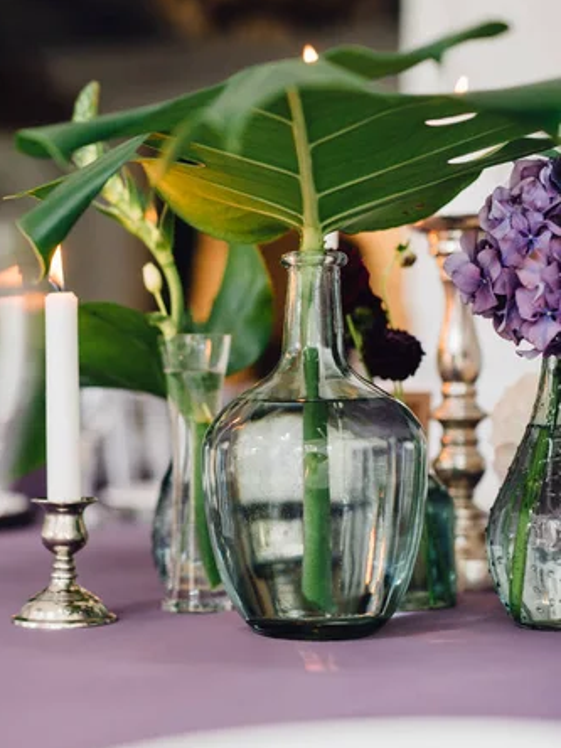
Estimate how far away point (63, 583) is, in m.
1.542
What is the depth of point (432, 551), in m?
1.583
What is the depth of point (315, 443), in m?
1.424
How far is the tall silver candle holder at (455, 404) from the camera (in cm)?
174.7
